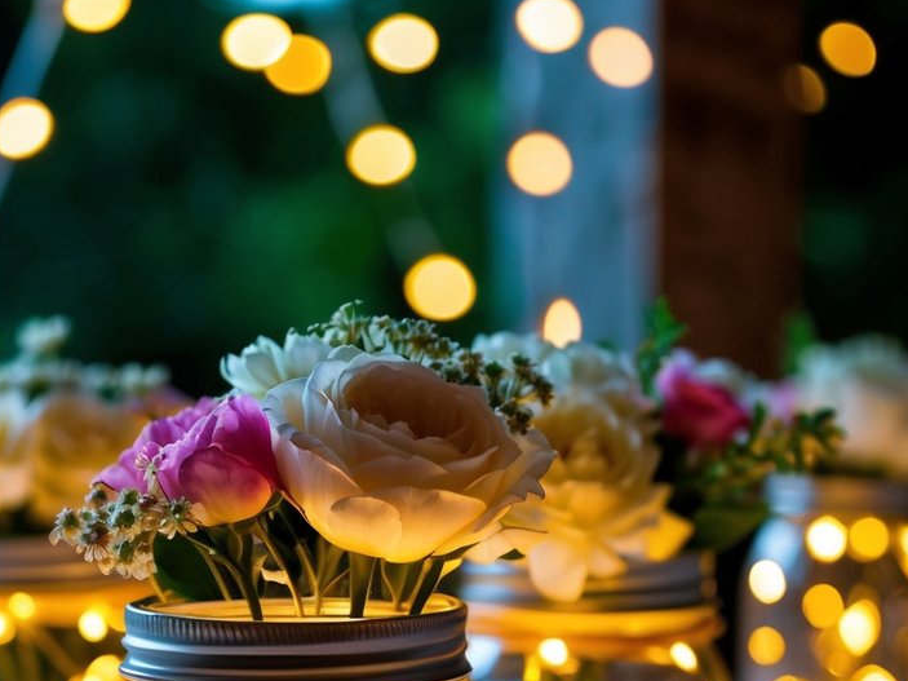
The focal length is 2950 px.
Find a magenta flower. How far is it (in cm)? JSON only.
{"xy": [203, 460], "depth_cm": 63.9}
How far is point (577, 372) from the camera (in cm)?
81.3
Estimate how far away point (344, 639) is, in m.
0.651
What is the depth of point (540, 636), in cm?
85.7
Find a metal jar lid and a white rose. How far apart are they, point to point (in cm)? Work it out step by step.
Metal jar lid: at (295, 649), depth ~ 64.9 cm
White rose: at (397, 458), depth ~ 63.2 cm
Offset in the image plane ~ 4.7 cm
Depth offset = 64.9 - 63.2 = 1.7 cm
Total distance = sqrt(offset in the image plane**2 + depth offset**2) = sqrt(4.7**2 + 1.7**2) = 5.0 cm
